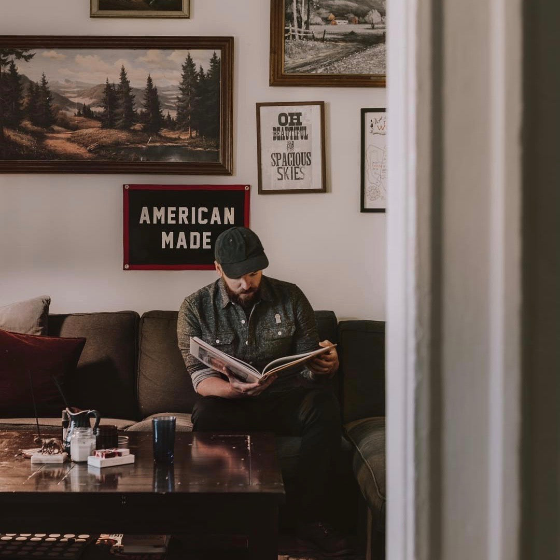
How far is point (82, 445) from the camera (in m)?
1.70
